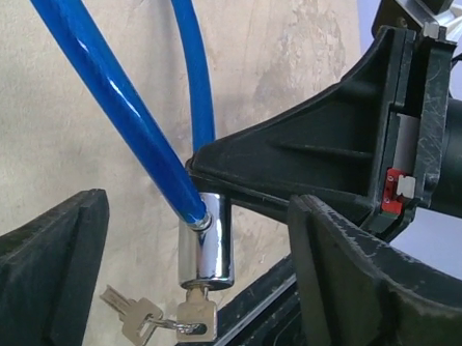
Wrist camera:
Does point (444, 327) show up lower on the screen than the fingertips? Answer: yes
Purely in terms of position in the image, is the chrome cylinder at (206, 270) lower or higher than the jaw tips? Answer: lower
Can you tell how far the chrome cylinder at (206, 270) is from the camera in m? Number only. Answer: 0.191
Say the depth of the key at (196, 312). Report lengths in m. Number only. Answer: 0.189
